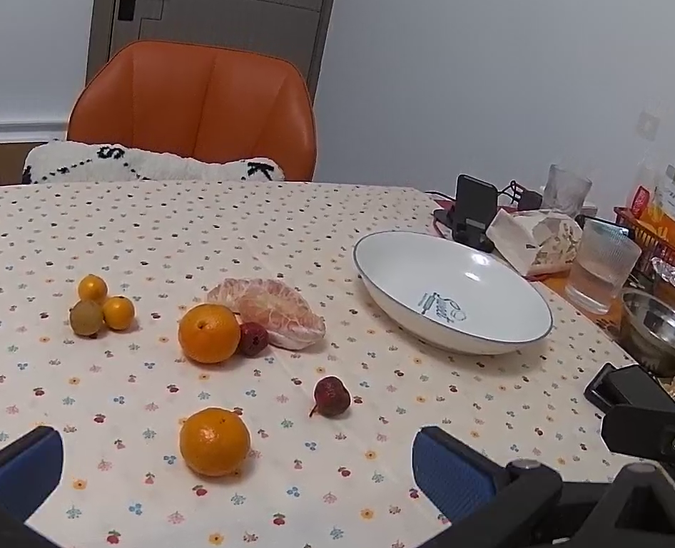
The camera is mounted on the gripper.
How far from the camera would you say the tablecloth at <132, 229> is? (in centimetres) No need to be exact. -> 53
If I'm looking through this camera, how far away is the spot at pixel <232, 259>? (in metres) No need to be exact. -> 0.52
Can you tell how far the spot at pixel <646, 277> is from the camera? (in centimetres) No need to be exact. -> 84
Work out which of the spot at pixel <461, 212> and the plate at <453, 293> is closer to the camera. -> plate at <453, 293>
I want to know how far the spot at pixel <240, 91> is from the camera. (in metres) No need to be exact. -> 1.00
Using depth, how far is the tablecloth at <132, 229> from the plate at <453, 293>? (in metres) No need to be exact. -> 0.35
